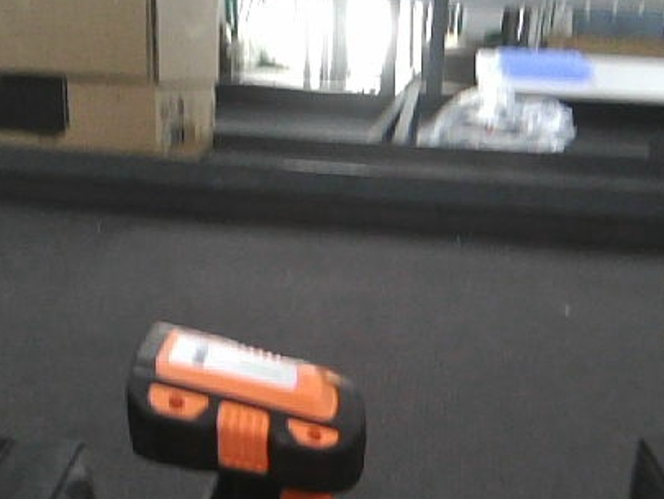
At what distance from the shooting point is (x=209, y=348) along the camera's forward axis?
0.35m

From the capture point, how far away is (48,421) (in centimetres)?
61.6

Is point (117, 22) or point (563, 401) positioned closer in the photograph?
point (563, 401)

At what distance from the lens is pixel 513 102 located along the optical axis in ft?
5.70

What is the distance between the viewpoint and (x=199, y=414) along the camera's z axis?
1.067 feet

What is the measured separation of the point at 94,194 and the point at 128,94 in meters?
0.13

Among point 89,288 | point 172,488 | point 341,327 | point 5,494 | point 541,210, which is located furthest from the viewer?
point 541,210

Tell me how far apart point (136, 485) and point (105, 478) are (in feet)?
0.07

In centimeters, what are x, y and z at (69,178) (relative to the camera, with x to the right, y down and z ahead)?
(-32.8, -8.9, 103.4)

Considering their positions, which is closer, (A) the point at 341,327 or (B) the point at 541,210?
(A) the point at 341,327

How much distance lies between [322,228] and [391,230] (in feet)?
0.28

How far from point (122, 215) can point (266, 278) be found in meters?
0.26

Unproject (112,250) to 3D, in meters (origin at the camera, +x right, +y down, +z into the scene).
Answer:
(-0.247, 0.001, 0.924)

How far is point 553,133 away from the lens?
1606 millimetres

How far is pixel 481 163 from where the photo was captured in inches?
46.65

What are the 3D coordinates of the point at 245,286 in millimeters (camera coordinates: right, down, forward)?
(-89, 38, 839)

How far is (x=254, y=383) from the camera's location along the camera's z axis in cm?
34.0

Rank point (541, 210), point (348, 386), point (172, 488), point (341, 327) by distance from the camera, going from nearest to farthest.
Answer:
point (348, 386), point (172, 488), point (341, 327), point (541, 210)

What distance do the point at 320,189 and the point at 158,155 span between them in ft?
0.69

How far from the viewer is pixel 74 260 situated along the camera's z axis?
893 millimetres

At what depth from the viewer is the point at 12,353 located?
707mm

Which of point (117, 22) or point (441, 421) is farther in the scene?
point (117, 22)

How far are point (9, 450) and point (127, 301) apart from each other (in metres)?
0.71
